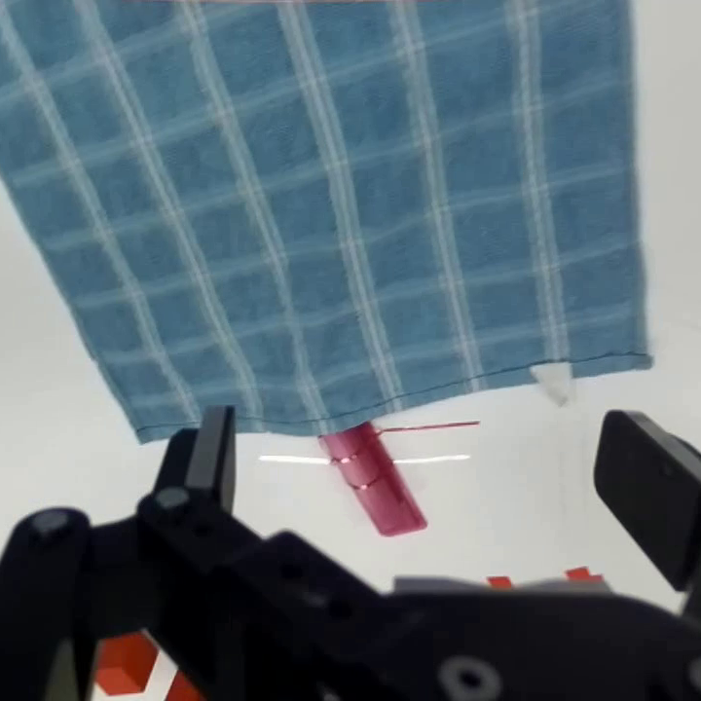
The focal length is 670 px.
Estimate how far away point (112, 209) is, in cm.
45.6
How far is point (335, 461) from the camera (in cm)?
52.9
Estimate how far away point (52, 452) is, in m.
0.599
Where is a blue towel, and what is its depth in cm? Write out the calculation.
Pixel: (320, 181)
Edges: (23, 220), (636, 220)
Size in pixels = 636 − 23 = 613 px
Actual size ≈ 40.5 cm
Depth = focal length × actual size / size in pixels = 670 × 40.5 / 613 = 44.3 cm
